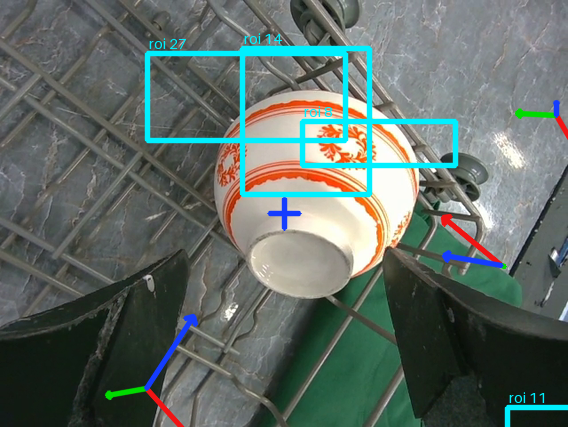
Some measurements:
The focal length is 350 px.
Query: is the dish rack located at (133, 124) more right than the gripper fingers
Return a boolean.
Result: false
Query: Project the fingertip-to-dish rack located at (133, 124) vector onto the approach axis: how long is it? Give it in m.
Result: Looks like 0.086 m.
